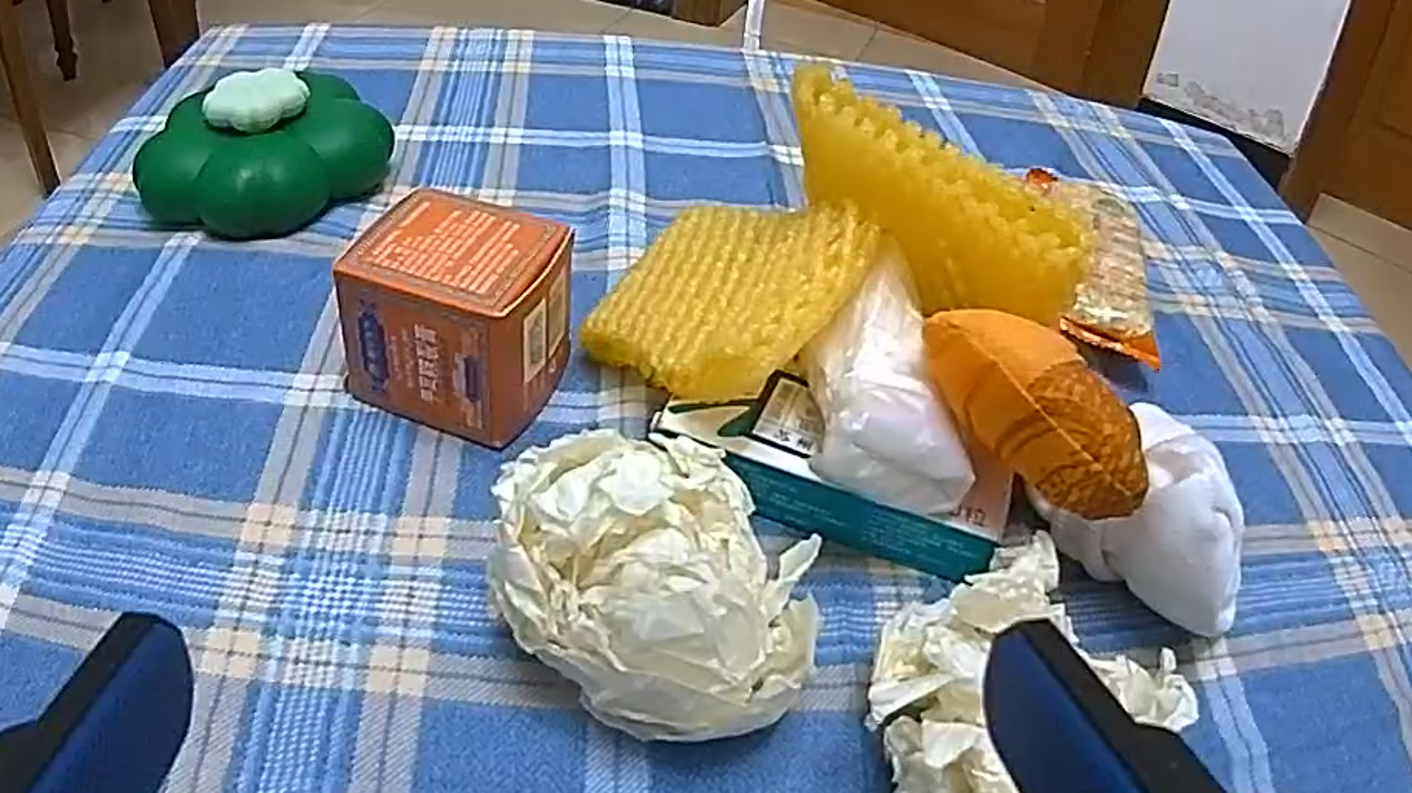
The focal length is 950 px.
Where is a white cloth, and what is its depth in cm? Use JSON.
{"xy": [1173, 553], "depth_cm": 18.0}
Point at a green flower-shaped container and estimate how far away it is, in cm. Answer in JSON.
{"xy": [238, 182], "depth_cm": 29.9}
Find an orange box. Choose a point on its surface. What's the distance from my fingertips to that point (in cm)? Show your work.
Where the fingertips would meet: pixel (591, 596), depth ≈ 13.1 cm
Orange box: pixel (452, 295), depth ≈ 22.3 cm
Forward = object depth - fingertip depth = 22.3 - 13.1 = 9.2 cm
Right of the fingertips ≈ -3.3 cm
Down from the fingertips ≈ -4.8 cm
Straight-line distance = √(forward² + right² + down²) = √(9.2² + (-3.3)² + (-4.8)²) = 10.9 cm
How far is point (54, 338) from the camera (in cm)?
26.9
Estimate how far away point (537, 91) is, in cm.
40.7
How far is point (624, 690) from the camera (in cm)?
16.8
